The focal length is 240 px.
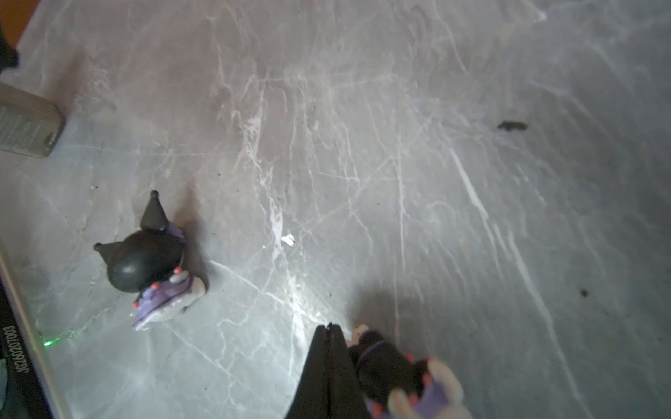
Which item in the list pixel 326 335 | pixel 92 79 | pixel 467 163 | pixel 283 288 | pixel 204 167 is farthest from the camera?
pixel 92 79

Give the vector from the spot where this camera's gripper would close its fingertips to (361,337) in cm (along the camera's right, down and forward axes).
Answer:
(1.6, 0.3, 0.6)

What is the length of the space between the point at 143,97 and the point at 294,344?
0.203 meters

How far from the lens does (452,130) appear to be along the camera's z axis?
0.110m

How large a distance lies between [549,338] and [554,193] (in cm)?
5.3

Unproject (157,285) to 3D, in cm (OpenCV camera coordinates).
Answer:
(-9.0, 4.1, 12.4)

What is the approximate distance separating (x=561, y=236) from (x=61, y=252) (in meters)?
0.327

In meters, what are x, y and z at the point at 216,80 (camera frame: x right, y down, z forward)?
(-0.076, -0.079, 0.161)

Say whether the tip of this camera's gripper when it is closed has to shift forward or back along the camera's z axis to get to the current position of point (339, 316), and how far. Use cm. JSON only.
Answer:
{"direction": "forward", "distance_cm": 2.1}

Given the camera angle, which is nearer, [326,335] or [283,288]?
[326,335]

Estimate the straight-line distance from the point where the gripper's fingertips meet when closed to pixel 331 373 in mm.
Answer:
27

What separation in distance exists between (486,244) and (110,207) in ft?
0.812

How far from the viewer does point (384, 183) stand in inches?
4.59

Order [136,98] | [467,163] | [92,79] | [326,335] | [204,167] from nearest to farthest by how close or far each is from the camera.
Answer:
[326,335] < [467,163] < [204,167] < [136,98] < [92,79]

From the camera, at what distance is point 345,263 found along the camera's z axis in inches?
4.65

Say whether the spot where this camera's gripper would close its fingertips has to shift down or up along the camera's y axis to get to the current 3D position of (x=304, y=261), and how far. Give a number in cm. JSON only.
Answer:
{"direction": "up", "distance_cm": 2.1}

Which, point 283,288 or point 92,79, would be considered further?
point 92,79

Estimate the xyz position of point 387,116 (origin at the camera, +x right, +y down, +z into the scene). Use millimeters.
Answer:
(31, -41, 121)

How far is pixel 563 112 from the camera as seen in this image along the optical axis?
3.83 inches

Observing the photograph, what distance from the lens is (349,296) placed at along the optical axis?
115mm

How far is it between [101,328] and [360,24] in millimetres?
255

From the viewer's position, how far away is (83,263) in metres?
0.183

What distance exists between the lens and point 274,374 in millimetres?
123

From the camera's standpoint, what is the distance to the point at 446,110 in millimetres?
112

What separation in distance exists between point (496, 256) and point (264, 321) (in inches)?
4.58

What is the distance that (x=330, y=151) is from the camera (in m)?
0.128
